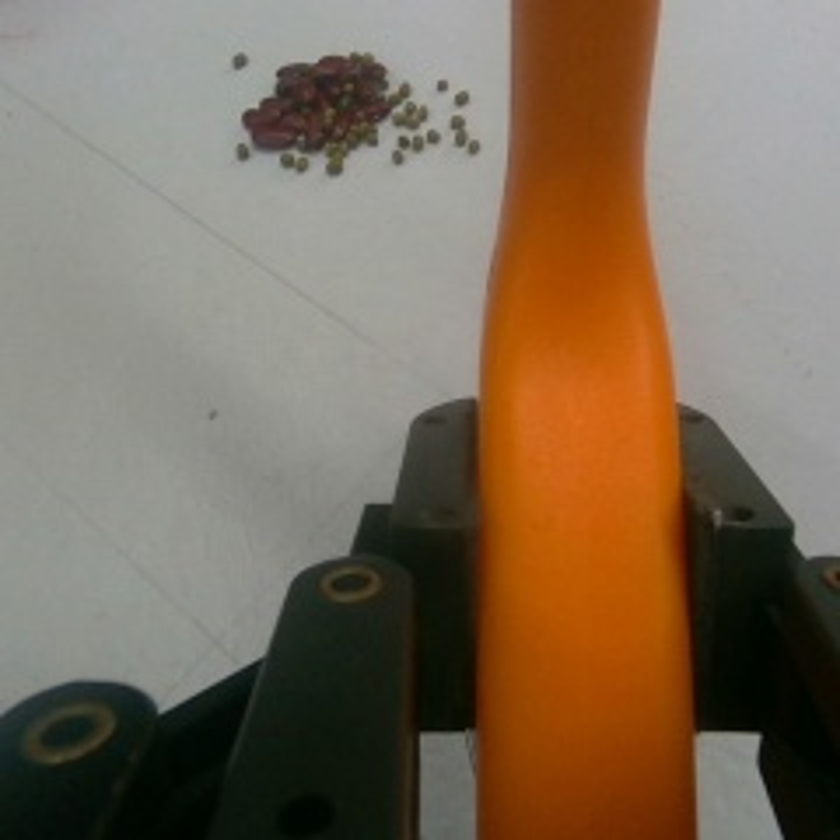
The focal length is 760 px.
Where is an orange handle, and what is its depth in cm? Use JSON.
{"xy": [586, 645], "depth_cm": 7.6}
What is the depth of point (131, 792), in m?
0.053
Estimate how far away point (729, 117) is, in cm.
27.2
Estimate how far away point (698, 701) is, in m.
0.079
